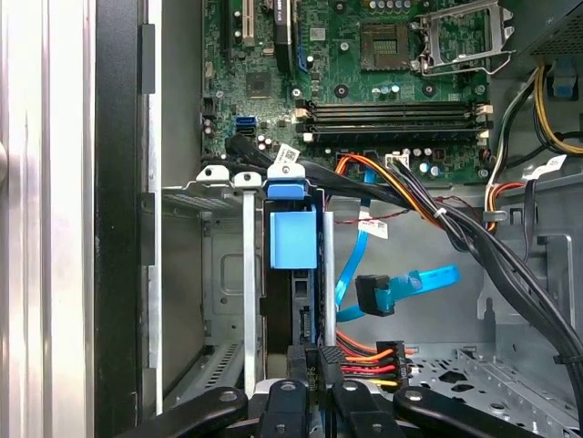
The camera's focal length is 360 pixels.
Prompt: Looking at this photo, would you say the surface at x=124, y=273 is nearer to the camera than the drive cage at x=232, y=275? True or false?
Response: True

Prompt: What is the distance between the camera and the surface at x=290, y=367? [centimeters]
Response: It's about 14.3 centimeters away.

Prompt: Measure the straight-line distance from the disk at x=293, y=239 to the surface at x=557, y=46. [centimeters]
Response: About 25.9 centimeters, straight-line.

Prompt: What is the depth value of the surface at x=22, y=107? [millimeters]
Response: Somewhere near 339 millimeters.

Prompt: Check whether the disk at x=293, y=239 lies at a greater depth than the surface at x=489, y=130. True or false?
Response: False

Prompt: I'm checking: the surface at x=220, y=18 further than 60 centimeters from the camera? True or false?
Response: False

